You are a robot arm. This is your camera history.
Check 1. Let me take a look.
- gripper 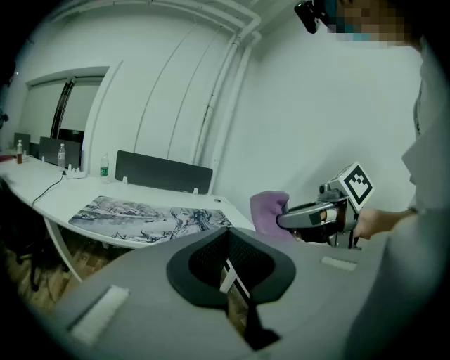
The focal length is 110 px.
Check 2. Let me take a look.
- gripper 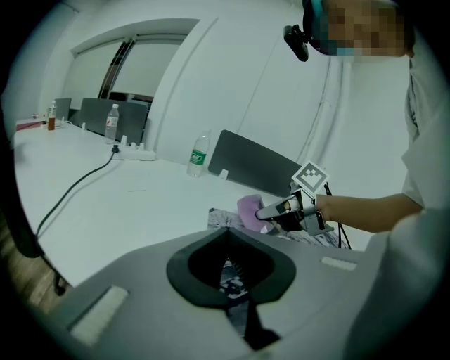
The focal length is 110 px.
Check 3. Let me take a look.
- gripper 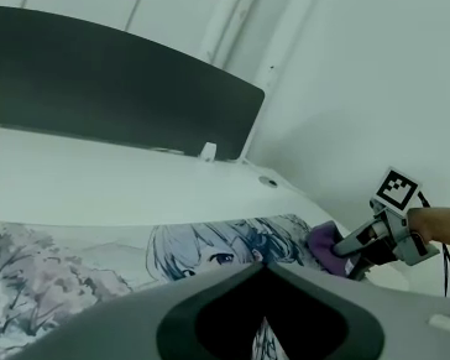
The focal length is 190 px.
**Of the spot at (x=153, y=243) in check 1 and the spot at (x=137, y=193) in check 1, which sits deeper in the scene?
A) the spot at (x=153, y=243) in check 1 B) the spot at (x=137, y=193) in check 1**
B) the spot at (x=137, y=193) in check 1

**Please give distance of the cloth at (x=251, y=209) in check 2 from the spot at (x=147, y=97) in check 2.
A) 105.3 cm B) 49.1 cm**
A) 105.3 cm

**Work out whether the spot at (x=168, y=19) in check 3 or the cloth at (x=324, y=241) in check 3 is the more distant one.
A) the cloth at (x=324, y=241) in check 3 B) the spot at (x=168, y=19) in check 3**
B) the spot at (x=168, y=19) in check 3

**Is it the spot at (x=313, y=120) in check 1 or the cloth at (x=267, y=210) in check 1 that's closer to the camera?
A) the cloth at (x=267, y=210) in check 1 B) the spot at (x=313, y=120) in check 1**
A) the cloth at (x=267, y=210) in check 1

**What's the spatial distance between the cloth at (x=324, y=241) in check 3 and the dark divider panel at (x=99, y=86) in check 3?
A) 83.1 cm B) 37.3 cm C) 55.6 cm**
C) 55.6 cm

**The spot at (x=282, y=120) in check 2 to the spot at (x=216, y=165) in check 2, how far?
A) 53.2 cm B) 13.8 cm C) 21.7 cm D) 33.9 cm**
A) 53.2 cm

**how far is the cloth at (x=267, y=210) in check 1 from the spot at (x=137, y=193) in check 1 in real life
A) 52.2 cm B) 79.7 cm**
B) 79.7 cm

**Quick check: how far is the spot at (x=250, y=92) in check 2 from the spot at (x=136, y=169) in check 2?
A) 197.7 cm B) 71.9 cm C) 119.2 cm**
B) 71.9 cm

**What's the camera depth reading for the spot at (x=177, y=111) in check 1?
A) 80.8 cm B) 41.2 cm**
A) 80.8 cm

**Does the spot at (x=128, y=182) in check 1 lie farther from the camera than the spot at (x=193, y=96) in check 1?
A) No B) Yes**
A) No

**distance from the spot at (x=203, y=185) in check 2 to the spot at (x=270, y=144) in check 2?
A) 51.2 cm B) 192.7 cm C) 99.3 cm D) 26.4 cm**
A) 51.2 cm

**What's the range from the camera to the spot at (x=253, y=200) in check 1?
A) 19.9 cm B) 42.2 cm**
A) 19.9 cm

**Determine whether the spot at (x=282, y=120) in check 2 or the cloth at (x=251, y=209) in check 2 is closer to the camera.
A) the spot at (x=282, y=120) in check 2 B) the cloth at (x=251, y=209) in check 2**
B) the cloth at (x=251, y=209) in check 2

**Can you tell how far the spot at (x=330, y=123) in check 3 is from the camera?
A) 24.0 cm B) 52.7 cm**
B) 52.7 cm

